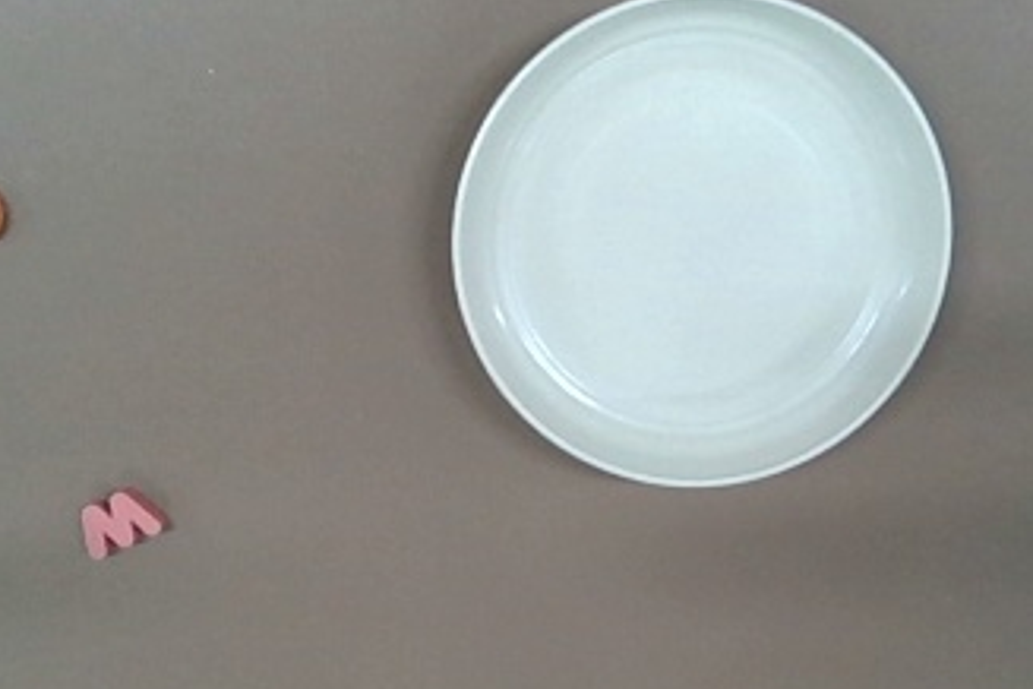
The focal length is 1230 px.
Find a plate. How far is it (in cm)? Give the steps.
Location: (706, 216)
Endpoints: (453, 237), (949, 237)
Size in the image = 949 - 453 = 496 px
Physical size ≈ 19.7 cm
Depth = focal length × physical size / size in the image = 1230 × 19.7 / 496 = 48.9 cm
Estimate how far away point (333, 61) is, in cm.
48.7
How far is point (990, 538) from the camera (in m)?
0.55
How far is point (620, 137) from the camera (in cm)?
49.1
